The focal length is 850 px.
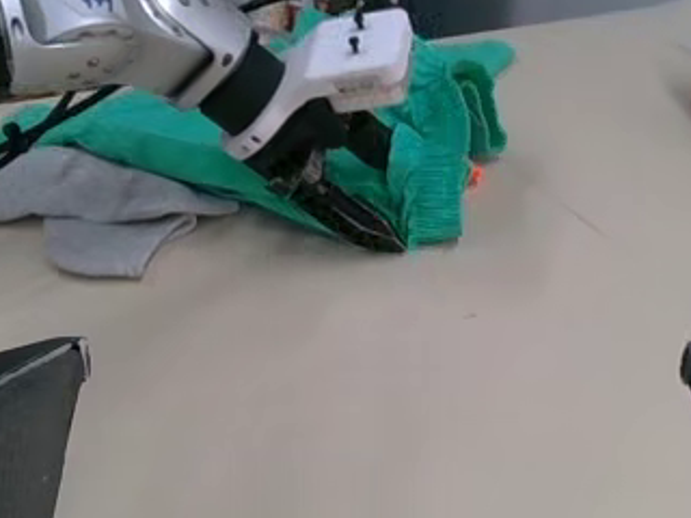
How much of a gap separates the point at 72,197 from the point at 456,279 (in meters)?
0.229

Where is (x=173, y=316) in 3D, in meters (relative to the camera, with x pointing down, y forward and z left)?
(0.029, 0.424, 0.086)

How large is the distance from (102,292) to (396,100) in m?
0.180

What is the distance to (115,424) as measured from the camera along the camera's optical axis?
0.358 metres

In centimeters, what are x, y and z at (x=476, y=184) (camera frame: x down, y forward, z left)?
(-4.7, 54.7, -8.3)

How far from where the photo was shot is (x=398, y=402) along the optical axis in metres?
0.368

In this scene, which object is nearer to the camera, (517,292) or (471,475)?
(471,475)

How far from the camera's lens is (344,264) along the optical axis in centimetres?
46.8

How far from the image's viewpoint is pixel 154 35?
1.233ft

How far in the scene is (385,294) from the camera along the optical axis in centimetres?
44.3

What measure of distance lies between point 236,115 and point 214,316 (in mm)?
100

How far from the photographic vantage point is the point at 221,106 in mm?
417

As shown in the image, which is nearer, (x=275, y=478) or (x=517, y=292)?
(x=275, y=478)

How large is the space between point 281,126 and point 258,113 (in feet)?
0.045

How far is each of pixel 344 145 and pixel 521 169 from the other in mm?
152

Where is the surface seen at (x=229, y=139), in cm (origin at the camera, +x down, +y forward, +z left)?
(-6.0, 43.1, 5.8)

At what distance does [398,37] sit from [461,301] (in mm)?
135

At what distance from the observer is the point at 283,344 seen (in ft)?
1.332

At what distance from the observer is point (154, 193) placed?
19.58 inches

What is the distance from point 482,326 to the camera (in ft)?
1.370

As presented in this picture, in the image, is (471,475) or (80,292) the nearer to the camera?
(471,475)
